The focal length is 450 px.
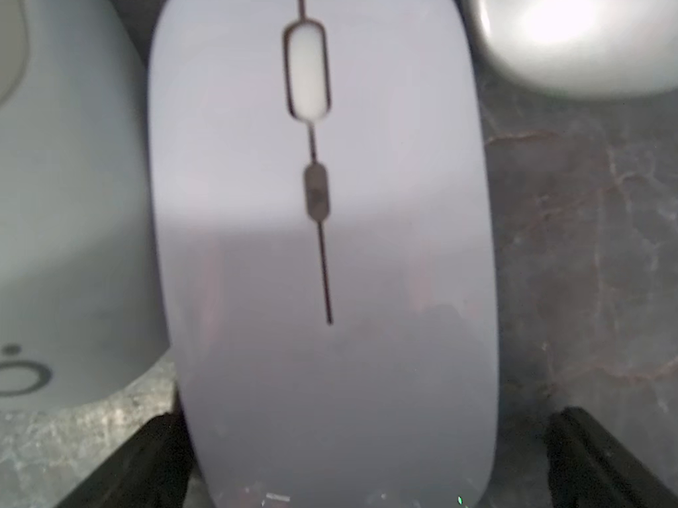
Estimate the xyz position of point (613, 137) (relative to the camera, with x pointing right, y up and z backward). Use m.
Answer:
(0.060, 0.024, -0.090)

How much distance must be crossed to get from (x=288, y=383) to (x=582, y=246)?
68mm

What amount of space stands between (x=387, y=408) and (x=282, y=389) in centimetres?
1.9

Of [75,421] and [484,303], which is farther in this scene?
[75,421]

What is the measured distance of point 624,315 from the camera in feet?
0.32

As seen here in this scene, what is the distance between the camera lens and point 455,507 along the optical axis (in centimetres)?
9.0

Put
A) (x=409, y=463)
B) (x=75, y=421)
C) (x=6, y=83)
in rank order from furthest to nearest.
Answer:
(x=75, y=421) > (x=409, y=463) > (x=6, y=83)

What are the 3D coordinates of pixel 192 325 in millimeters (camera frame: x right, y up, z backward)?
(-25, -11, -82)

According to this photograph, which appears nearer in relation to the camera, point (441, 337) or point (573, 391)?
point (441, 337)

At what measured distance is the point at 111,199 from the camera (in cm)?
7.5

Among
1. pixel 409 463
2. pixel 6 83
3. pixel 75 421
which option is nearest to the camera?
pixel 6 83

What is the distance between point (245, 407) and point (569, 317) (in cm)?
7.1

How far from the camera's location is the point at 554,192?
0.09 metres

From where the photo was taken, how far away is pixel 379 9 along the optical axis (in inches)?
2.82

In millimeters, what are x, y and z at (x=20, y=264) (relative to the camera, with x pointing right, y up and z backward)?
(-49, -1, -72)

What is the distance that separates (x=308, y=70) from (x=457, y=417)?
0.06 metres

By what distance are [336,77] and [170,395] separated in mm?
77

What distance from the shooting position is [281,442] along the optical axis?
8.6cm

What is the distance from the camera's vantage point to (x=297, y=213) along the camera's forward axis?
0.07 meters

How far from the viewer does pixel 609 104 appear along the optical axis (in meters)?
0.09

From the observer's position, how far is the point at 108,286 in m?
0.08

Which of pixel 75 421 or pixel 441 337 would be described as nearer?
pixel 441 337
